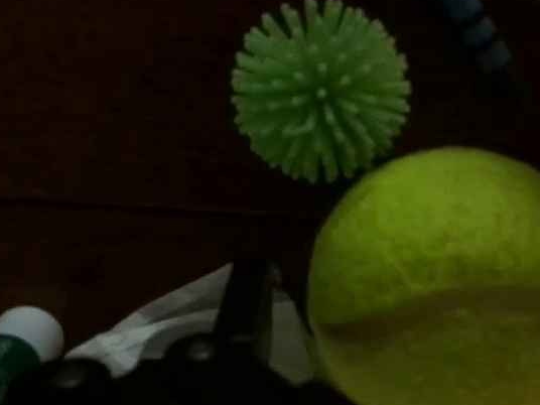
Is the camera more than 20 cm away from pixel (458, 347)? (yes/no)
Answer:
no
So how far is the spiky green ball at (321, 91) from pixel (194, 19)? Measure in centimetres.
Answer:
4.1 cm
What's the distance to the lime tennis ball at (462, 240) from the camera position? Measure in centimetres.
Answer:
13.5 cm
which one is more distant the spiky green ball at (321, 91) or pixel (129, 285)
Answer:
pixel (129, 285)
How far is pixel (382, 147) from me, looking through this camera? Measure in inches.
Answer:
6.4 in
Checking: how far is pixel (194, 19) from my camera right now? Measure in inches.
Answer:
7.0 in
